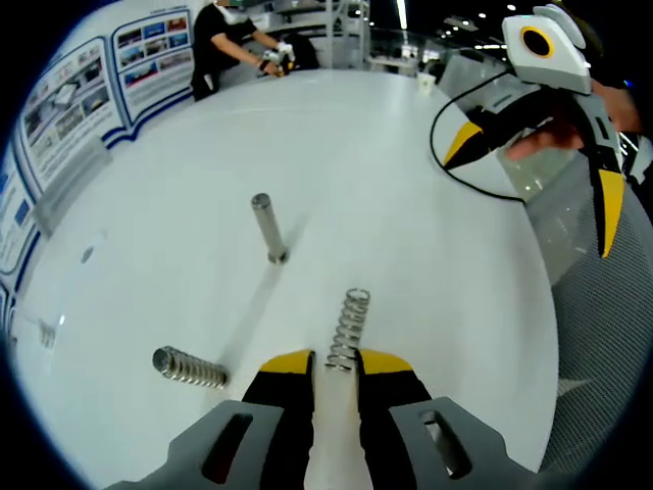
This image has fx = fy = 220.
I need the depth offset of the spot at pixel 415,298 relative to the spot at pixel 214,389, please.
Estimated 38 mm.
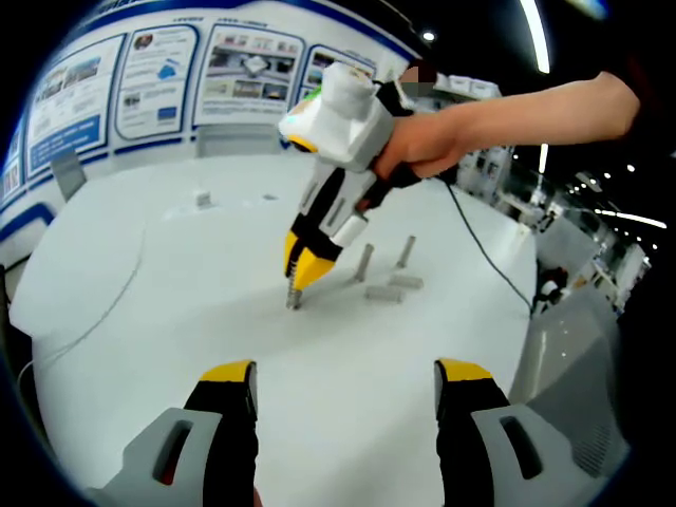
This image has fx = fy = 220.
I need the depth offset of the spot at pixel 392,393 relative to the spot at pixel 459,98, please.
Estimated -1642 mm.
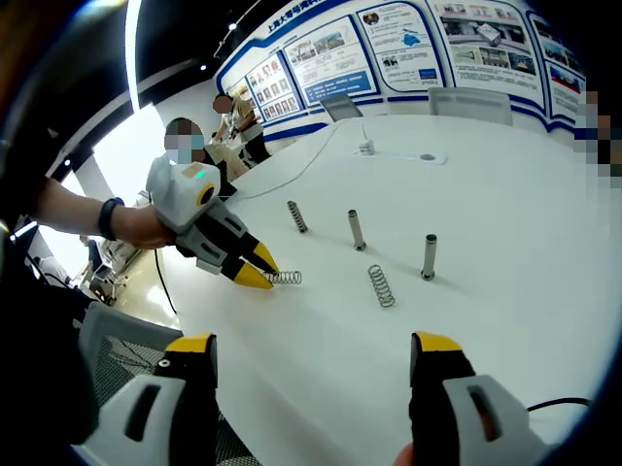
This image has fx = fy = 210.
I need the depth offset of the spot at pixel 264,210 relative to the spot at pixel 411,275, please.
Estimated 250 mm.
